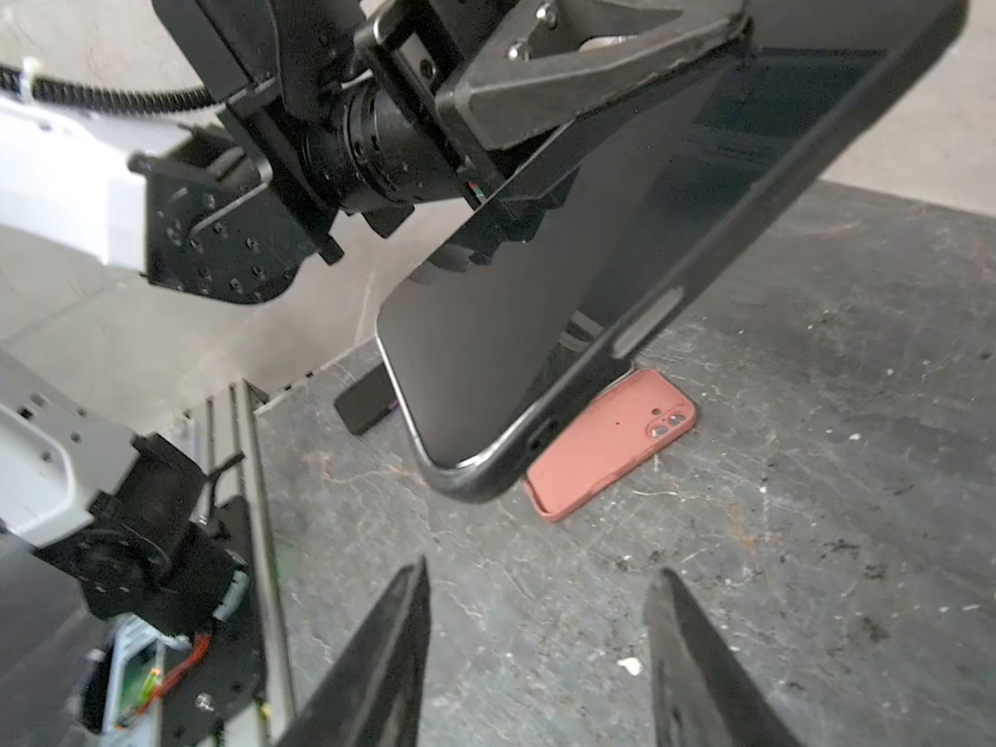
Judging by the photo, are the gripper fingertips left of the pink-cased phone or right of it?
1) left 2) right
1

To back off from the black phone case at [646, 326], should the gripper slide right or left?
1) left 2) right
1

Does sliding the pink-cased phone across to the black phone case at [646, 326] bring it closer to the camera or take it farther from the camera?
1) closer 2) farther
1

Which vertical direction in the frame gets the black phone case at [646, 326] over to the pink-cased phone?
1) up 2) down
2

